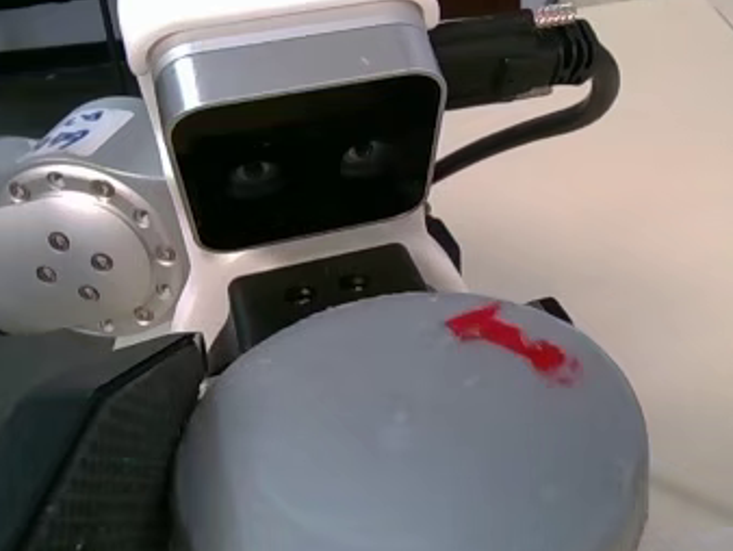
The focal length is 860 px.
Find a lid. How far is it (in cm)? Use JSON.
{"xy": [410, 471], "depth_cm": 8.1}
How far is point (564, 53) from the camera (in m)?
0.154
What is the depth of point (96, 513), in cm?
6.7
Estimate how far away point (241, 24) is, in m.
0.126
